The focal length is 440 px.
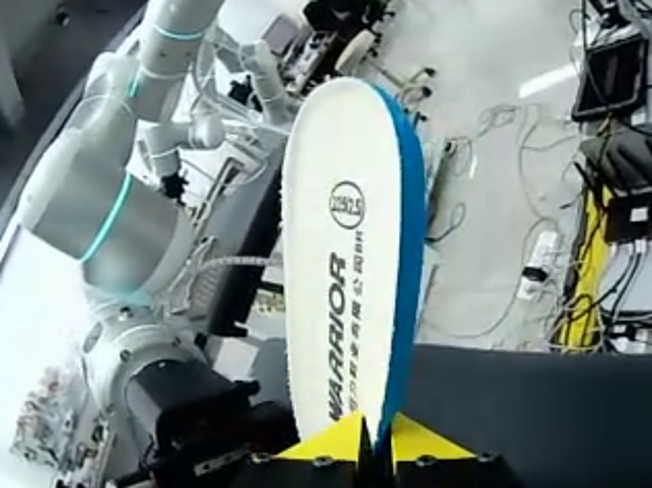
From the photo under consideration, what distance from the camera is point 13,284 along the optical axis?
362.0 centimetres

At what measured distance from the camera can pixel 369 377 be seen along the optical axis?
0.376 ft

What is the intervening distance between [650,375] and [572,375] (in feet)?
0.17

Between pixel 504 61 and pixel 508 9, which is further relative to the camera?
pixel 508 9

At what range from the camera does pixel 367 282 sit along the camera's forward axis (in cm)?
11.4

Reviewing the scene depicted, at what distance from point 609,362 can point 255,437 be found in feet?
0.70

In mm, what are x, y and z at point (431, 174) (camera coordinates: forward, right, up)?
(1925, 472, 317)

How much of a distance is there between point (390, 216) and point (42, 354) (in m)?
4.80

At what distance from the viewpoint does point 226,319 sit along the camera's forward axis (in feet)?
4.13

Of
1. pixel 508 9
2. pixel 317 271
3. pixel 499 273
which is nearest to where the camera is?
pixel 317 271

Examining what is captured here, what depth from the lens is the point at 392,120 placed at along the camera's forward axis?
0.10 m

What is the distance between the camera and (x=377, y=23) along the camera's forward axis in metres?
4.61

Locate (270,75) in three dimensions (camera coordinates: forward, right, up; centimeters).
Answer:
(169.7, -24.1, 68.9)

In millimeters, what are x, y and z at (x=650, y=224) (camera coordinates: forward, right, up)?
(818, 753, 54)

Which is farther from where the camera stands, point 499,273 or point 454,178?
point 454,178

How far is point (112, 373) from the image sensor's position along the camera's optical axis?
0.955 ft

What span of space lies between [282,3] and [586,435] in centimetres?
591.2

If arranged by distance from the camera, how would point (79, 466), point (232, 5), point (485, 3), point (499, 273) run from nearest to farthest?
point (499, 273) < point (485, 3) < point (79, 466) < point (232, 5)

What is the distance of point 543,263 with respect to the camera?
1204mm

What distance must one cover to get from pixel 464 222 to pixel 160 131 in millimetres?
1184

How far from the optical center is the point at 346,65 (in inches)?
102.75

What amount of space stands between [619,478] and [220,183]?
3.97 m

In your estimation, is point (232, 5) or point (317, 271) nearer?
point (317, 271)
